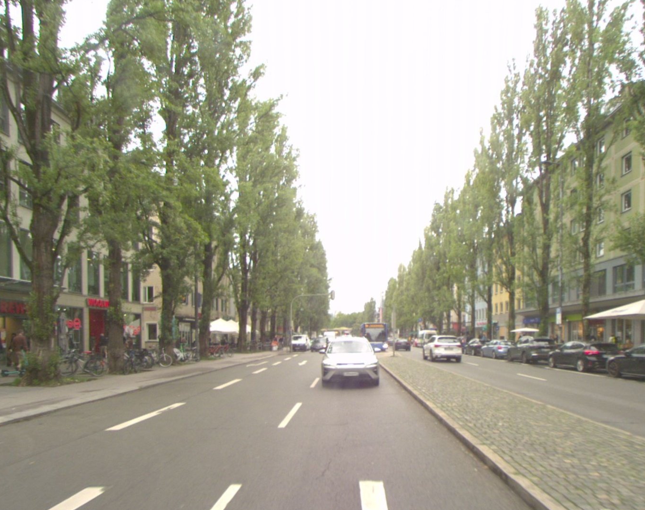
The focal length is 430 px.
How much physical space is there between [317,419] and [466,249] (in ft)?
147

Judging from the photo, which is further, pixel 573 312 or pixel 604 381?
pixel 573 312

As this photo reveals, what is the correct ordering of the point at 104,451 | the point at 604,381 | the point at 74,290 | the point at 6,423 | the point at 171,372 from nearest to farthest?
the point at 104,451
the point at 6,423
the point at 604,381
the point at 171,372
the point at 74,290

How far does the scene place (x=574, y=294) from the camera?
40.2 m

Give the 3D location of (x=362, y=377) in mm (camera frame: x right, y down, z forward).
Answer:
(1280, 3793, 13035)

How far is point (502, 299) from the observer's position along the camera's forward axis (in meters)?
61.0

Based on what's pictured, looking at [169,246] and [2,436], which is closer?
[2,436]

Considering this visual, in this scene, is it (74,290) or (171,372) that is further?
(74,290)

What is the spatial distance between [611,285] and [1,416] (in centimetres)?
3948

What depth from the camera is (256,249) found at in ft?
144

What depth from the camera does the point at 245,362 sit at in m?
28.7

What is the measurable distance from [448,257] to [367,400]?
62058mm

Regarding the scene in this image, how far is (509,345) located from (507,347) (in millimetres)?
234

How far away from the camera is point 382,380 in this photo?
47.9ft

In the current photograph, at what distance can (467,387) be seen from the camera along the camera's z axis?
11.5m

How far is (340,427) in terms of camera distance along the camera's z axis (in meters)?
7.37

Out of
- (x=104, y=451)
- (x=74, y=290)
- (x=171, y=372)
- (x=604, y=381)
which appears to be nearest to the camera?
(x=104, y=451)

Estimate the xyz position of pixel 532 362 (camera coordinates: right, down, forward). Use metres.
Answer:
(12.31, 6.18, 23.74)

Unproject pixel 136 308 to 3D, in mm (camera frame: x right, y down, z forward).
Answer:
(-14590, 4436, 35352)

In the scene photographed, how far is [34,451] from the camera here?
666 cm

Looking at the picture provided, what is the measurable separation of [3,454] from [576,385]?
14683mm

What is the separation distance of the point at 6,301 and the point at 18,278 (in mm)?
1604

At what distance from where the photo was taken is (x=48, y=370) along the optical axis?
591 inches
